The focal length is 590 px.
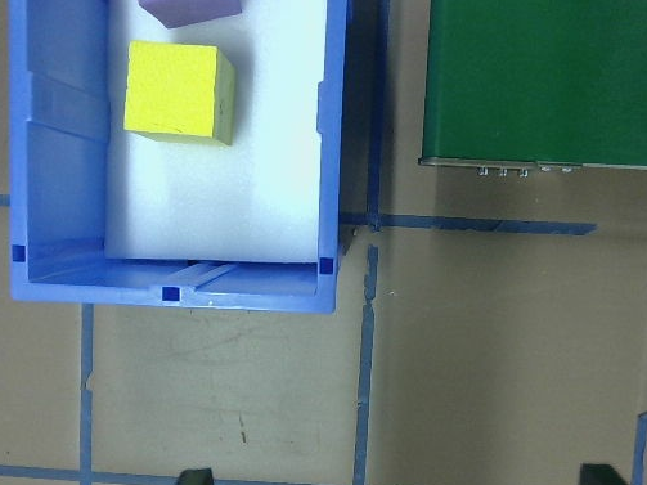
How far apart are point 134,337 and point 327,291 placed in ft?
0.76

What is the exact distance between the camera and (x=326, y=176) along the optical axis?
1.182 ft

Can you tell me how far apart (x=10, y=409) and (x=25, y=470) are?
56 millimetres

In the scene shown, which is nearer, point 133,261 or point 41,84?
point 41,84

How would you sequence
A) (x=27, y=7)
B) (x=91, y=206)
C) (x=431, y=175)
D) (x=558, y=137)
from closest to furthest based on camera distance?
(x=27, y=7), (x=558, y=137), (x=91, y=206), (x=431, y=175)

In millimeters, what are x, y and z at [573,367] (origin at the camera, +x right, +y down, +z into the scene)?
(210, 105, 490)

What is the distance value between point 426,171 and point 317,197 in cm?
9.7

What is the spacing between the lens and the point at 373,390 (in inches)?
19.83

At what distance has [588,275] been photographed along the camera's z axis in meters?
0.48

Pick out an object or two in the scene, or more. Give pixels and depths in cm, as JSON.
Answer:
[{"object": "yellow cube", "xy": [178, 93], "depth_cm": 40.5}]

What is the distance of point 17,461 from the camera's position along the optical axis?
1.743 ft

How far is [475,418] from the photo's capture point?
19.63 inches

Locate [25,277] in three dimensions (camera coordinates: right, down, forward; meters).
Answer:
(-0.184, 0.022, 0.375)

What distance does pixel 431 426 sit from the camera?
50.2cm

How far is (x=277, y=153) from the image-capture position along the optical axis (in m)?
0.46

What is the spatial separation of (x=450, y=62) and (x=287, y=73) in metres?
0.12

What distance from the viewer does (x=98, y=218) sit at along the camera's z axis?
0.46 meters

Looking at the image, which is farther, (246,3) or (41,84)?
(246,3)
